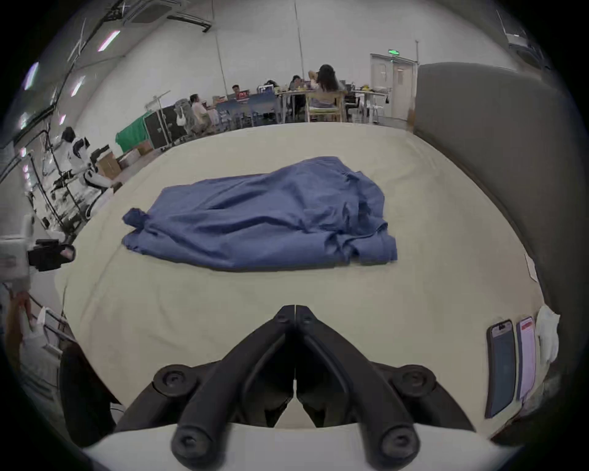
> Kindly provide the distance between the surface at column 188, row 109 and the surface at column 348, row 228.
408.4 cm.
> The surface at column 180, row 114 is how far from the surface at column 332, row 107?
301.9 cm.
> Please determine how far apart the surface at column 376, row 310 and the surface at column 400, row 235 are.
15.7 cm.
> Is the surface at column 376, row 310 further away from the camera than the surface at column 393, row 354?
Yes.
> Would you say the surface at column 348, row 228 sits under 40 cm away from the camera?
Yes.
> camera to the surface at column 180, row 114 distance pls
252.8 cm.
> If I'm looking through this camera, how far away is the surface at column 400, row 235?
28.5 cm.
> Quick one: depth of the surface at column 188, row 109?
251.4 cm.
